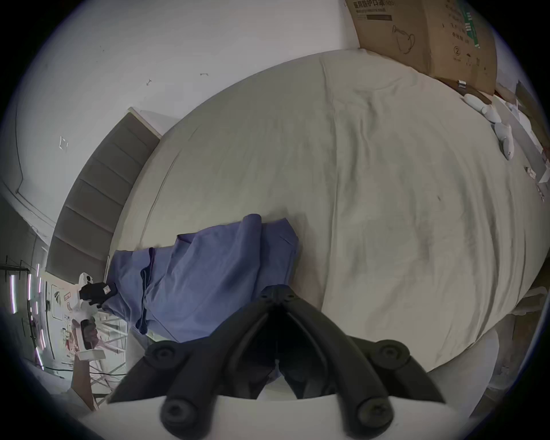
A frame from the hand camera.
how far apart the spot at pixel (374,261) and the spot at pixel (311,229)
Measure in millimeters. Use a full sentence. The distance separating the spot at pixel (374,261) and the spot at pixel (311,229) is roughly 77mm.
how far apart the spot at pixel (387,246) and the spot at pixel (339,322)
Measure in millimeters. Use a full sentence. The distance separating the spot at pixel (387,246) and the spot at pixel (339,322) is roughly 88mm.
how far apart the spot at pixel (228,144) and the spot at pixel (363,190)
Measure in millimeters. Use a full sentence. The distance separating the spot at pixel (228,144) and the spot at pixel (363,190) is roughly 310mm.
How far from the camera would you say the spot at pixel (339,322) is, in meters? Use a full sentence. Looking through the camera, the spot at pixel (339,322) is about 0.127m away.
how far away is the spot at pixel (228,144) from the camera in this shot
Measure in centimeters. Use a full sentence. From the viewpoint of this photo, the spot at pixel (228,144) is 34.5cm away.
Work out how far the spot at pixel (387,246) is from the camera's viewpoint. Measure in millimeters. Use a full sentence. The spot at pixel (387,246) is at a depth of 138mm.
